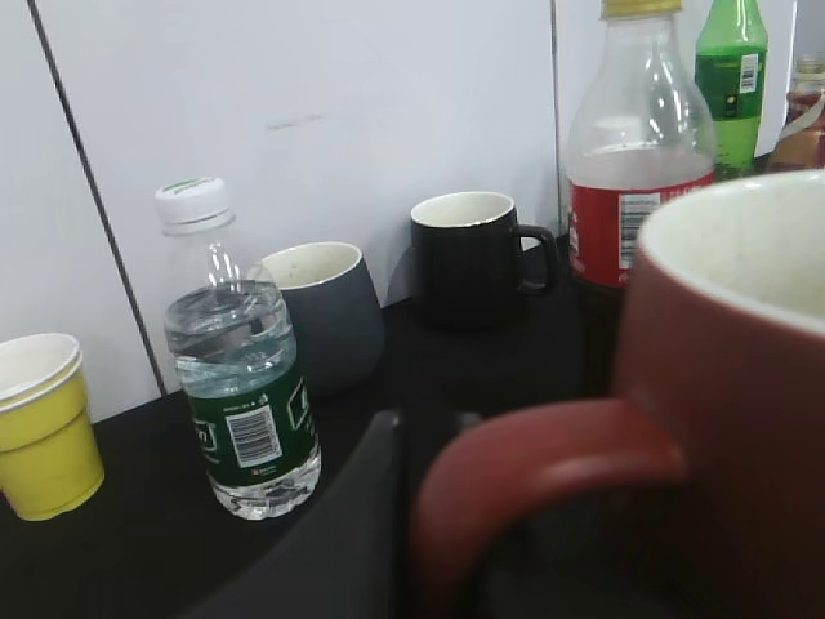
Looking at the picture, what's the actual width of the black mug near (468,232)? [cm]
From the image, the width of the black mug near (468,232) is estimated at 10.6 centimeters.
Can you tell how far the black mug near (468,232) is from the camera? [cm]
In this image, the depth of the black mug near (468,232) is roughly 42.9 centimeters.
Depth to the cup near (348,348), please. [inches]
In camera coordinates, the cup near (348,348) has a depth of 15.7 inches.
